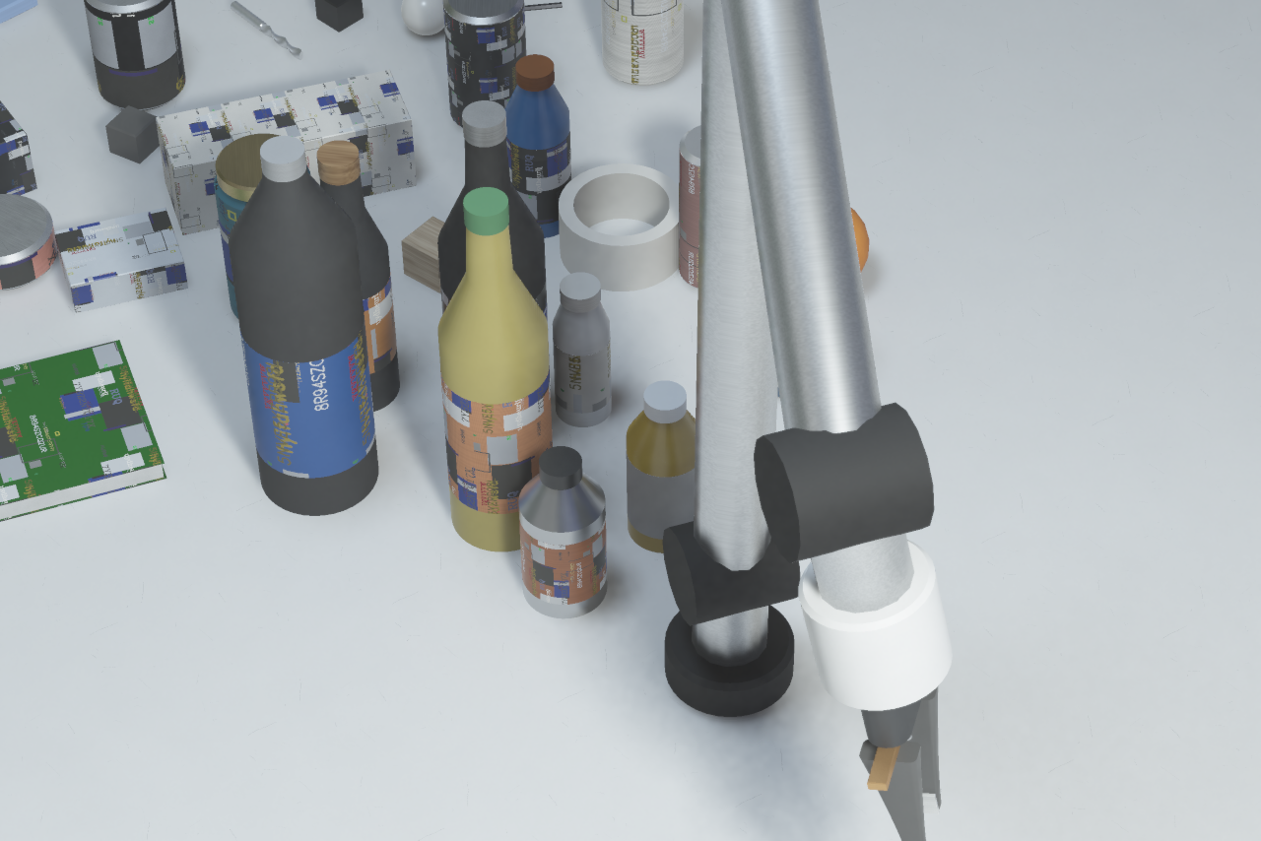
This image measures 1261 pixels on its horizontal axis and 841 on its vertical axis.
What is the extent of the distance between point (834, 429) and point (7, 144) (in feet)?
3.610

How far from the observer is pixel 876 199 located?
2490mm

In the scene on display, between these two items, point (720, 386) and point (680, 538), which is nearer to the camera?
point (720, 386)

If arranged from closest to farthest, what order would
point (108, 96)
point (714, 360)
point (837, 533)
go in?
point (837, 533) < point (714, 360) < point (108, 96)

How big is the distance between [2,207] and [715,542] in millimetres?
749

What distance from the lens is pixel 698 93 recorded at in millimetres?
2590

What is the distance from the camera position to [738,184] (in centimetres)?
177.9

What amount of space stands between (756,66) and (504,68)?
35.78 inches

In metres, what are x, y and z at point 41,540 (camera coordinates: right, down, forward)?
(-0.429, 0.087, 2.228)

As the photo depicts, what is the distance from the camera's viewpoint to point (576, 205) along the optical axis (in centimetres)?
243.3

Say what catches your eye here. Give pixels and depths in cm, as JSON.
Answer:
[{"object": "box", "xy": [299, 115], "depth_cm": 246.1}, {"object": "can", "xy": [483, 50], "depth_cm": 248.5}]

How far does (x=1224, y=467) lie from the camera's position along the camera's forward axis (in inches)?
89.36

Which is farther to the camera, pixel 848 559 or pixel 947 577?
pixel 947 577

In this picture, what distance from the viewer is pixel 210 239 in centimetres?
246.2

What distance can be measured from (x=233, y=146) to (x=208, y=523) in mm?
293

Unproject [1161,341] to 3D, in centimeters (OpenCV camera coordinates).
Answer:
(41.0, -6.1, 236.7)

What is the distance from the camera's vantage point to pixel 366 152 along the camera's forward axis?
246.6 cm

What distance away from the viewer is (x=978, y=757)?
2.076m
